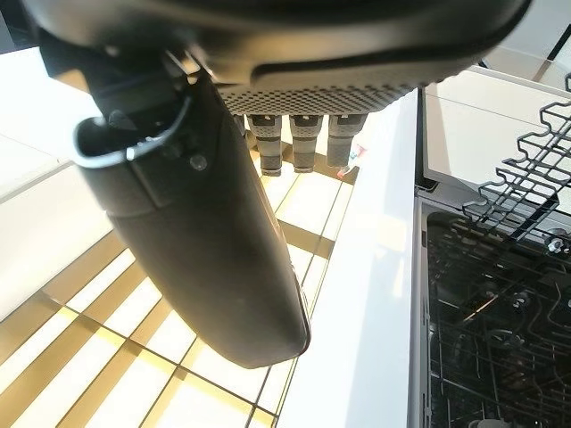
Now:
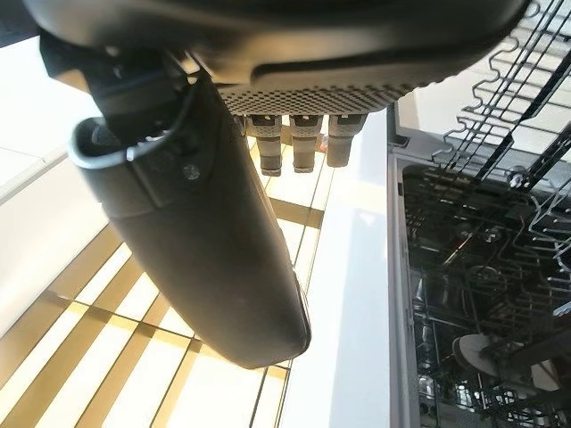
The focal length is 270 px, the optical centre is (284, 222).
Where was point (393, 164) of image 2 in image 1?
[418, 208]
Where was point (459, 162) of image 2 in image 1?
[492, 216]
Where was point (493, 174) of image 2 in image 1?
[532, 234]
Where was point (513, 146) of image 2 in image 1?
[557, 208]
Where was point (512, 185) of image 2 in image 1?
[551, 249]
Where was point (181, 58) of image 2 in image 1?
on the gripper
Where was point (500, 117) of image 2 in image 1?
[546, 175]
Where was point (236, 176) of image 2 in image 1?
on the gripper
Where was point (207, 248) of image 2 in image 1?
on the gripper
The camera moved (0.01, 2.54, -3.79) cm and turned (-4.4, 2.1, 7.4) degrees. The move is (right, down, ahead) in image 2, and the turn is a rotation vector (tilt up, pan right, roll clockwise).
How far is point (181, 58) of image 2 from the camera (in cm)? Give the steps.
Same point in image 1: it moves with the camera, so can't triangulate
Estimated depth: about 4.9 cm
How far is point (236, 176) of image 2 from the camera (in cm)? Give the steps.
Same point in image 1: it moves with the camera, so can't triangulate
Estimated depth: about 5.9 cm
